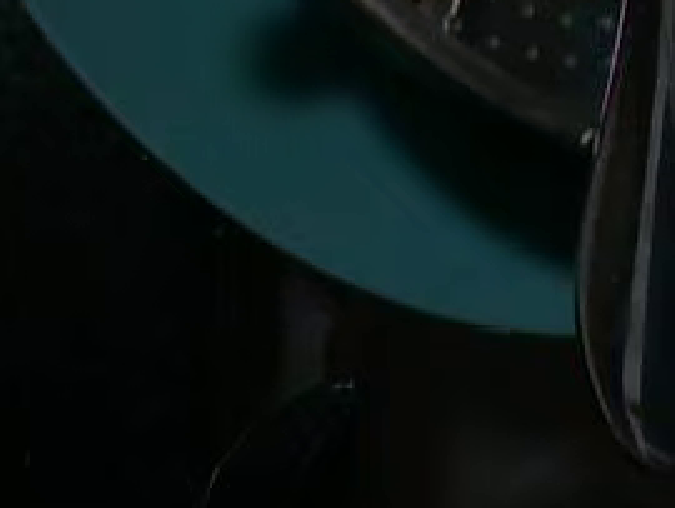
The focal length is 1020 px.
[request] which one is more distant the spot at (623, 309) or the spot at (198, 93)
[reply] spot at (198, 93)
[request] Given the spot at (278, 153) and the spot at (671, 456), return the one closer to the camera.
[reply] spot at (671, 456)
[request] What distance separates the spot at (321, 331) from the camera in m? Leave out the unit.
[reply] 0.180
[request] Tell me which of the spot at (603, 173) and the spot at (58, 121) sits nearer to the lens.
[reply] spot at (603, 173)
